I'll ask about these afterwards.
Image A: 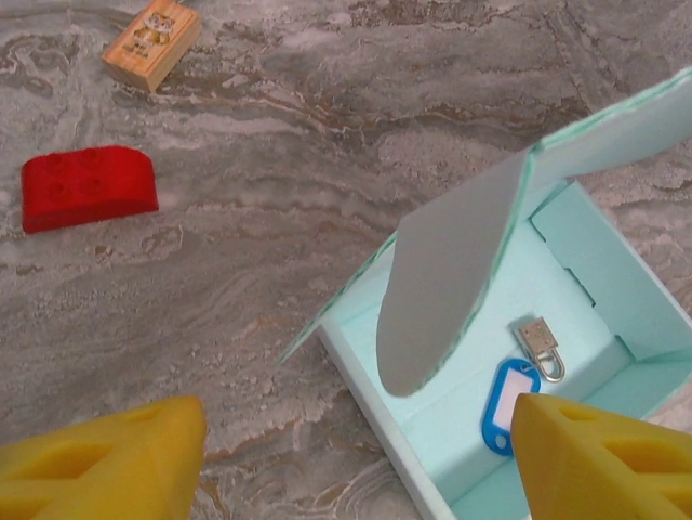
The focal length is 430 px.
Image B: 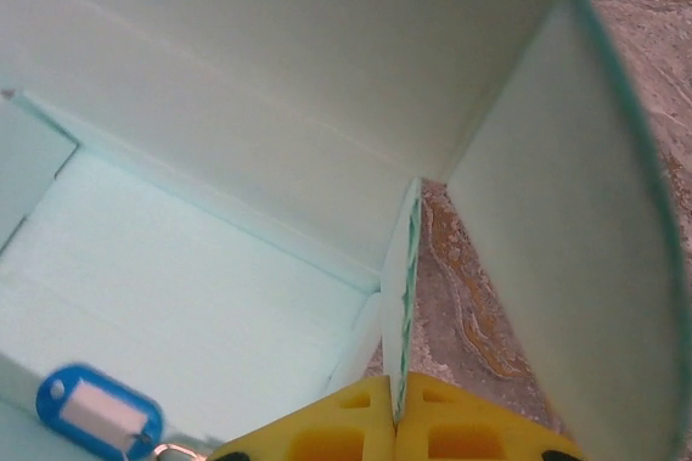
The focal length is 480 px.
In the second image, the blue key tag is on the left.
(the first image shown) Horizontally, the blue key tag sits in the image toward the right.
